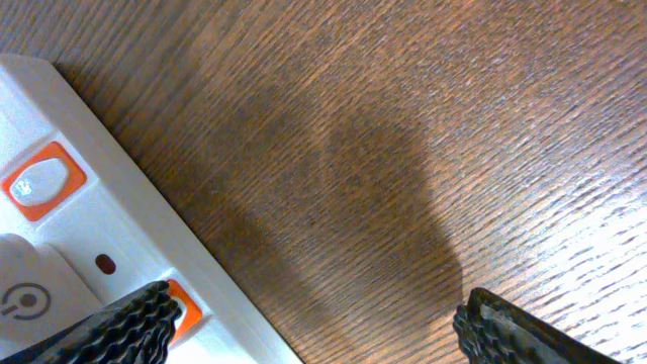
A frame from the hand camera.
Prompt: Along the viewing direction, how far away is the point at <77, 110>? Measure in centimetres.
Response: 10.7

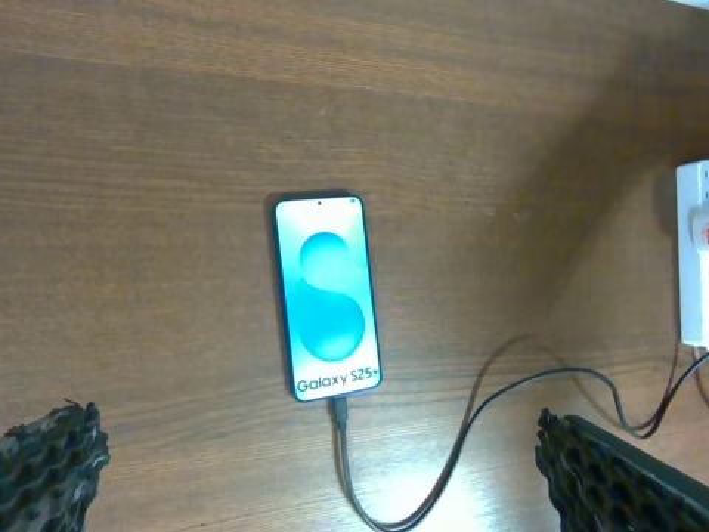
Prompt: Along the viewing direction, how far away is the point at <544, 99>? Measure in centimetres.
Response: 49.2

